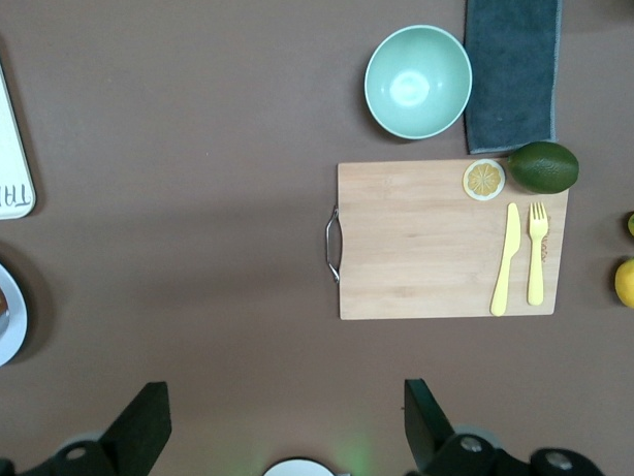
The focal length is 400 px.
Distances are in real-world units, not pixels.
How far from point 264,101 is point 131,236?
11.05 inches

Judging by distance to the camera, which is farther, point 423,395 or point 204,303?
point 204,303

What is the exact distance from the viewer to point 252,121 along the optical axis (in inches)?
21.85

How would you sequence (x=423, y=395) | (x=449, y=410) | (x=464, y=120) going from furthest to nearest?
(x=449, y=410) → (x=464, y=120) → (x=423, y=395)

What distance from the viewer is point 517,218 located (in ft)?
1.886

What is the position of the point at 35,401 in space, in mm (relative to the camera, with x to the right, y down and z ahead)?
(-474, 275, 660)

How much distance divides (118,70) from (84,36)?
0.196 feet

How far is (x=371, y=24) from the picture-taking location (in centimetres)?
52.7

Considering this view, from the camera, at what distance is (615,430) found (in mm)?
662

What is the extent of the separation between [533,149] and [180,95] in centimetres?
47.3

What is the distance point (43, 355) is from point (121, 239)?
0.815 feet

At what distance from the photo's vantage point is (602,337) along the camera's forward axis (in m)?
0.625

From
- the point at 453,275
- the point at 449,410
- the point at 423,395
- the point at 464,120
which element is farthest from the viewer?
the point at 449,410

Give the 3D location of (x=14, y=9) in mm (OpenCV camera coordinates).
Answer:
(-399, -301, 524)

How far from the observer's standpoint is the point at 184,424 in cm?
66.6

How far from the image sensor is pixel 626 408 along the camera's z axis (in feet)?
2.143

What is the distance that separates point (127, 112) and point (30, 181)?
180 millimetres

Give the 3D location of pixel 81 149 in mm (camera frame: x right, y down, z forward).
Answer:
(-337, -127, 564)

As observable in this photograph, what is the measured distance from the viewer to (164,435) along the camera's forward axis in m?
0.145

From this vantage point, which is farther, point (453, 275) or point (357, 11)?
point (453, 275)

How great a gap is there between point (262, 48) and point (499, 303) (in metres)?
0.500

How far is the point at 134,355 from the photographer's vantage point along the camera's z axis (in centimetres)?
63.9

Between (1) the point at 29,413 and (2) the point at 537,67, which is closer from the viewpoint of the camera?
(2) the point at 537,67
